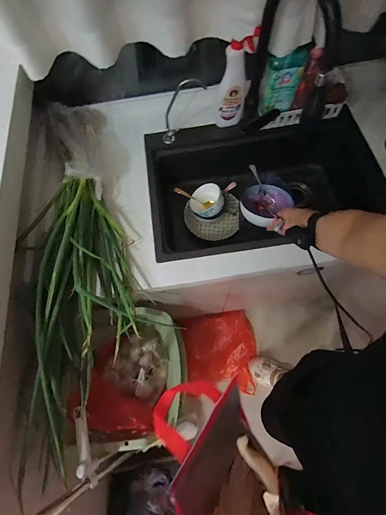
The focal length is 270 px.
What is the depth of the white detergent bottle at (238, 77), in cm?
78.0
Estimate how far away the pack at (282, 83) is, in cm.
78.2
